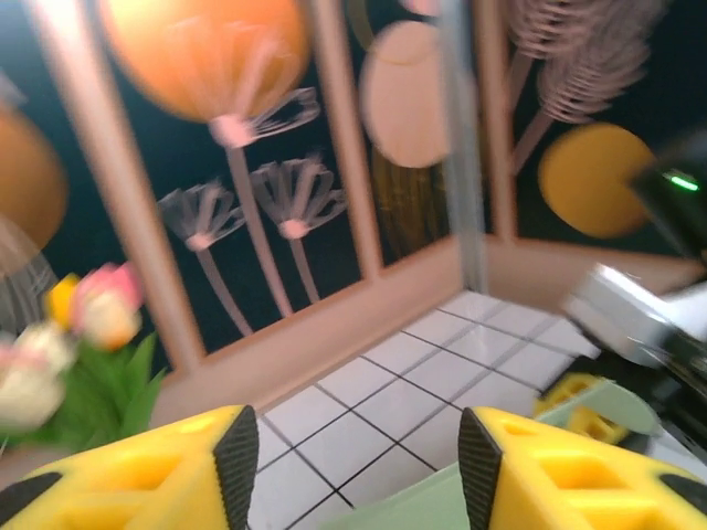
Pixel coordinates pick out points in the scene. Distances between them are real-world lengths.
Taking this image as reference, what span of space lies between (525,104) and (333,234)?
0.402 metres

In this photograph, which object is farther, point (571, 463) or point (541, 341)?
point (541, 341)

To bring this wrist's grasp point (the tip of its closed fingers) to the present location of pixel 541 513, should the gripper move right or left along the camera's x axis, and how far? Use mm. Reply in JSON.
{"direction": "right", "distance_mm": 23}

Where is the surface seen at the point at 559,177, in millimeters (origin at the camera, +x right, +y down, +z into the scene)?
(357, -155, 746)

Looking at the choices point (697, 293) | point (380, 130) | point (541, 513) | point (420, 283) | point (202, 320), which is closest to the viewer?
point (541, 513)

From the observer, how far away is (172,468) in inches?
2.71

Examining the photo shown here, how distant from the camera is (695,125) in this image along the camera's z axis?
575 mm

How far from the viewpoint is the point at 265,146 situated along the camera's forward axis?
2.093 feet

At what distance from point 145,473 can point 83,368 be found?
12.10 inches

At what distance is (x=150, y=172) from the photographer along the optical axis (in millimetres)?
551

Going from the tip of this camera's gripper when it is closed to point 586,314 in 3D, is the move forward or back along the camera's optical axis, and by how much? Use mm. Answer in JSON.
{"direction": "forward", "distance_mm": 123}

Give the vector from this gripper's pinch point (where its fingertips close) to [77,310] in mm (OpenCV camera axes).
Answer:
(-198, -3, 218)

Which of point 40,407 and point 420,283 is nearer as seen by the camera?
point 40,407

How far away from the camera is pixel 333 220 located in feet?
2.408

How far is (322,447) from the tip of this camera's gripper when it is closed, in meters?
0.530

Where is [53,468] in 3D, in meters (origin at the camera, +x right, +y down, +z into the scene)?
(-0.045, 0.031, 0.066)

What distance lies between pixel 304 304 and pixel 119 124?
37.1cm

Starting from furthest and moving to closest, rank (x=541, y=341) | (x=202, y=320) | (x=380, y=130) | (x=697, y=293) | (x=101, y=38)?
(x=380, y=130) → (x=541, y=341) → (x=202, y=320) → (x=101, y=38) → (x=697, y=293)

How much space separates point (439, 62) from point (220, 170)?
47.7 cm

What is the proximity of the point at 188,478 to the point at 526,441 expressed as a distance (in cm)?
5.4

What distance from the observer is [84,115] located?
49.8 centimetres

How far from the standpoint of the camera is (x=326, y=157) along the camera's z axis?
705 mm

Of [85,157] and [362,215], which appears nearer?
[85,157]

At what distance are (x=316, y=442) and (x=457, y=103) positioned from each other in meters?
0.653

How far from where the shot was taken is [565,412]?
0.247 metres

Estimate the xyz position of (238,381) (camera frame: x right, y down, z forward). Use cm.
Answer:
(-17.6, 17.7, 67.7)

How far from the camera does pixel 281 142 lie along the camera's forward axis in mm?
653
